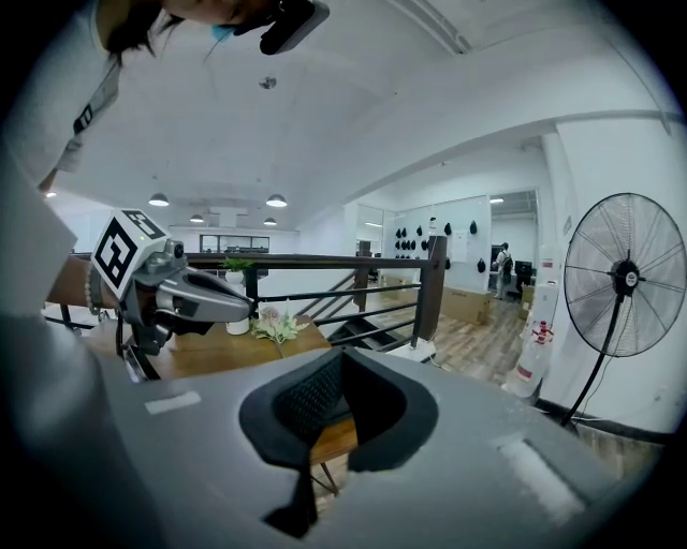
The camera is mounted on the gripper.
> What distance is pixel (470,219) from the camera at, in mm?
Looks like 2668mm.
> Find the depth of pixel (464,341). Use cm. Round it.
About 177cm.
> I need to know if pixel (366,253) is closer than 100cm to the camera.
No
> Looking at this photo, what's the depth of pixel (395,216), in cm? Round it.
Estimated at 447cm.
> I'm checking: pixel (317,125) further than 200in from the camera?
No
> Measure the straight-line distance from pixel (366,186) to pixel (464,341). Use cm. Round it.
approx 271cm
